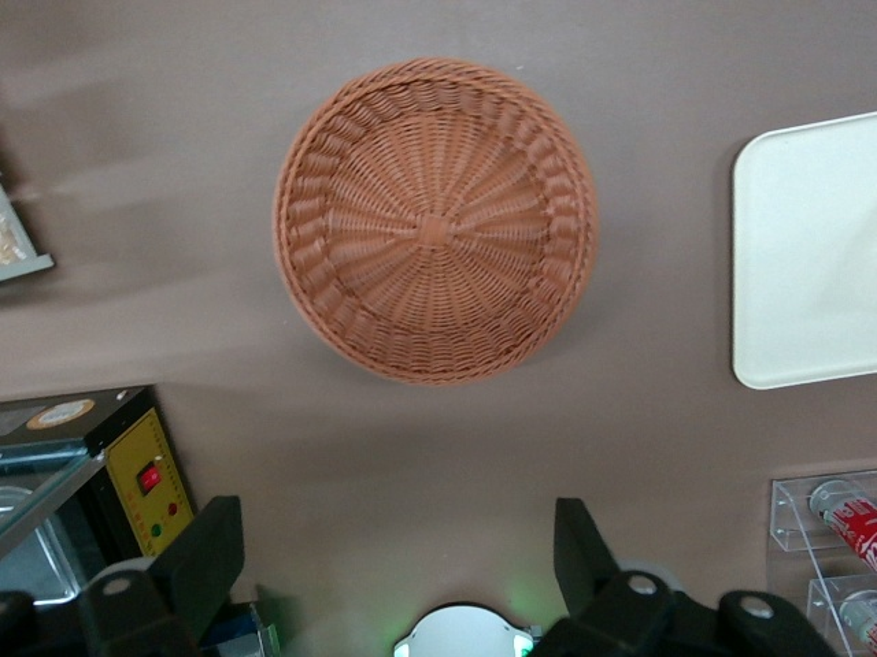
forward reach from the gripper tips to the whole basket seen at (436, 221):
37.2 cm
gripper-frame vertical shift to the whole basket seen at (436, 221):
up by 10.3 cm
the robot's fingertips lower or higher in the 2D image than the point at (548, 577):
higher
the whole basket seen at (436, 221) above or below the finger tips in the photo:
above
